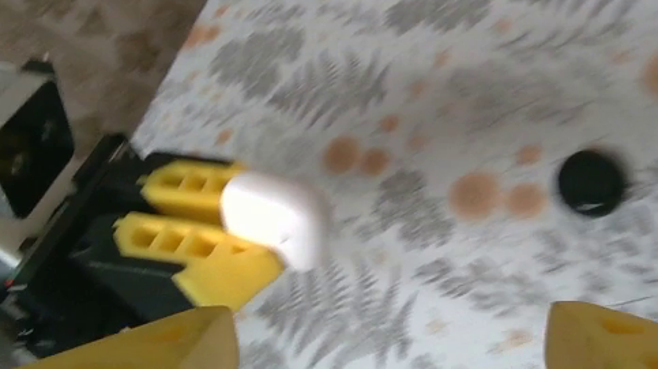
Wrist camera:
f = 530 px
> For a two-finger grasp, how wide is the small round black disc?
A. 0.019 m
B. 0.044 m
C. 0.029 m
B.
